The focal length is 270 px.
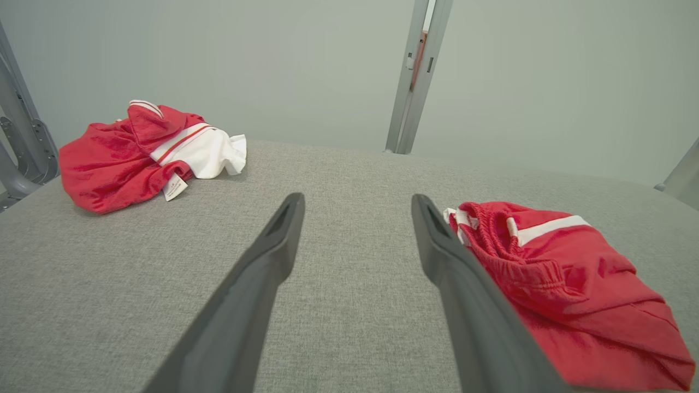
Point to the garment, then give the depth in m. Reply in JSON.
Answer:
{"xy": [568, 283], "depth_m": 0.181}

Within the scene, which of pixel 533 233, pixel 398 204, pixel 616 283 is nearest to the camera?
pixel 616 283

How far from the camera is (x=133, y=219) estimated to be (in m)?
0.253

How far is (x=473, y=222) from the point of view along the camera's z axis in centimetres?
25.6

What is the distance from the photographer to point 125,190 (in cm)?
26.2

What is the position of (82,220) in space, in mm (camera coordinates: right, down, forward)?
(-258, 32, 246)

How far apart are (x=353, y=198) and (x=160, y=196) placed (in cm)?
21.1

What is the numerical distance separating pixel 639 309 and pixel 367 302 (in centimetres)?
20.2

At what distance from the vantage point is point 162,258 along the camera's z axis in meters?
0.219

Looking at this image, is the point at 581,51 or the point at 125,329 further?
the point at 581,51

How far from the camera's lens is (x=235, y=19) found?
59.5 cm

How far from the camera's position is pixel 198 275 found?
0.689ft

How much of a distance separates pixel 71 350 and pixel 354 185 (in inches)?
11.04

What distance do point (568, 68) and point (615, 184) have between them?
0.358 m

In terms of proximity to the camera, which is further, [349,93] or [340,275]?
[349,93]

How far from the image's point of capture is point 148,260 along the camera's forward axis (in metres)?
0.216

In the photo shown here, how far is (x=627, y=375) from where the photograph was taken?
169 mm

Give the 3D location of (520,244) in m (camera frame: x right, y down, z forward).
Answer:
(0.157, 0.052, 0.241)
